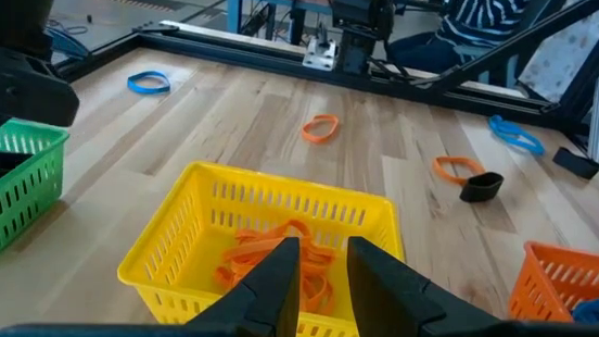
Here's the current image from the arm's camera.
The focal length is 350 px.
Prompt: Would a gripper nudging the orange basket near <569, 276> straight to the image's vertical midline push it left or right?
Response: left

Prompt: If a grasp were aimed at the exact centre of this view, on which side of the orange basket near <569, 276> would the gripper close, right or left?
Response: left

